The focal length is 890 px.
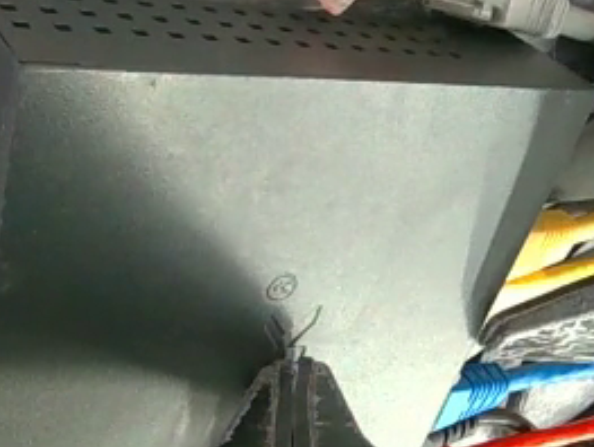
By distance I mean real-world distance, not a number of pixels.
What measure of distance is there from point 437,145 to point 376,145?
0.041 ft

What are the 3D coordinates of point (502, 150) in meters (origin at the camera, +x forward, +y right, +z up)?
(0.146, 0.034, 0.012)

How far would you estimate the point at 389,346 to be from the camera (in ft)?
0.531

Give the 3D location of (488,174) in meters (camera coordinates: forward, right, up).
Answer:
(0.148, 0.032, 0.008)

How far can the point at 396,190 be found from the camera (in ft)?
0.450

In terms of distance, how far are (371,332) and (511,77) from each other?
0.049m

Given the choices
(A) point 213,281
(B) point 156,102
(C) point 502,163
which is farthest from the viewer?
(C) point 502,163

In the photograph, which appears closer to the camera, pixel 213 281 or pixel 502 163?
pixel 213 281

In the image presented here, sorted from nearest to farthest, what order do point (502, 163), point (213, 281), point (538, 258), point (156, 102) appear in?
point (156, 102) → point (213, 281) → point (502, 163) → point (538, 258)

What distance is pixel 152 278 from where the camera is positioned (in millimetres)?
120

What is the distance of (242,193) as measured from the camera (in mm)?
120

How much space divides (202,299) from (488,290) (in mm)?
66

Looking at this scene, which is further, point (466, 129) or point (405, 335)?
point (405, 335)

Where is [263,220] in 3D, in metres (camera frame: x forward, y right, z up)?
(0.125, -0.005, 0.000)

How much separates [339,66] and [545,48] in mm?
70

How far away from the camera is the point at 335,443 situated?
107mm

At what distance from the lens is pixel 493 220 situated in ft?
0.512

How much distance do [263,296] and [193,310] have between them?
0.012 m

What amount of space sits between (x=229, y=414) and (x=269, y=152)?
0.051 m

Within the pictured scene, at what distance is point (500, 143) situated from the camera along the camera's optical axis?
0.144 metres

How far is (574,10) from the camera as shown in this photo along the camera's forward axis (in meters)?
0.168

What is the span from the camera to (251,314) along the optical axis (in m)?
0.136
